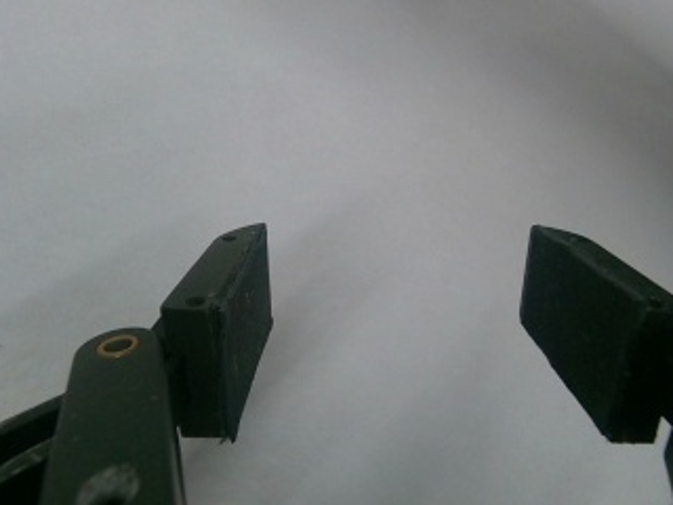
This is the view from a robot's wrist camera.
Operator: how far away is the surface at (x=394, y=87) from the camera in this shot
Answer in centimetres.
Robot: 20.3
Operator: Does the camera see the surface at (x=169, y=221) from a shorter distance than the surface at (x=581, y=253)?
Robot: no
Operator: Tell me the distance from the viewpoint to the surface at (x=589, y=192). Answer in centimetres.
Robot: 21.9
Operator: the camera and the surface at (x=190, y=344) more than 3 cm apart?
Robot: yes
